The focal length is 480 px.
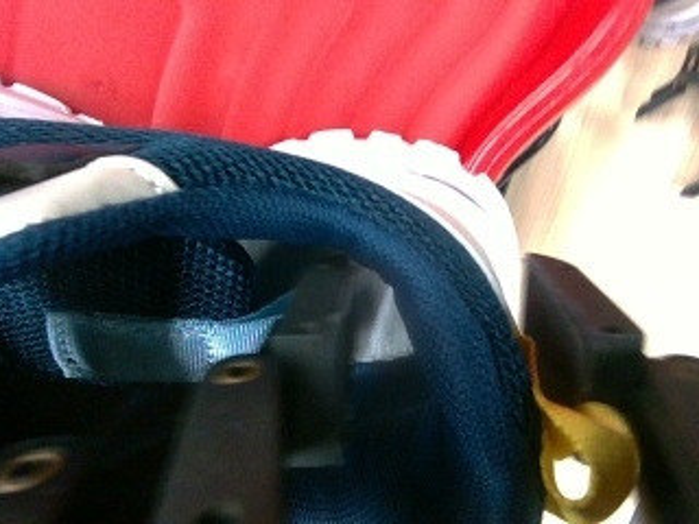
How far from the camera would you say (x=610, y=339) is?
2.65 inches

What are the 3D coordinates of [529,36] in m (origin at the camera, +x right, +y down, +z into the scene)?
(0.062, -0.077, 0.156)

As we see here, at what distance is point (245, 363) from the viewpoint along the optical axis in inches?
2.88

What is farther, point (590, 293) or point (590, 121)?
point (590, 121)

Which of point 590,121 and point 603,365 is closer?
point 603,365

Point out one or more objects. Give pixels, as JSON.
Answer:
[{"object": "navy mesh collar", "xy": [368, 206]}]

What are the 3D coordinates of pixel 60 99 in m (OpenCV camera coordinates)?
(-0.079, -0.045, 0.137)

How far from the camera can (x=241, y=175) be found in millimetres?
85

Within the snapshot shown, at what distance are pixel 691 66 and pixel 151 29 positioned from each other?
0.41 meters

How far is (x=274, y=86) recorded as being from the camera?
149 mm

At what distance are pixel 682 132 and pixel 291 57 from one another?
0.41 m

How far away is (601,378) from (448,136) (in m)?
0.12

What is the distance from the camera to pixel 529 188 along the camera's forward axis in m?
0.44

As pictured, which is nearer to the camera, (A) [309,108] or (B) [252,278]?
(B) [252,278]

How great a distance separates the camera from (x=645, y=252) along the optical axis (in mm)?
422

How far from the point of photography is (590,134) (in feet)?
1.39

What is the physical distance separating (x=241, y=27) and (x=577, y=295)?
11.8 cm

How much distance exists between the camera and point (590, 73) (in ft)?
0.49
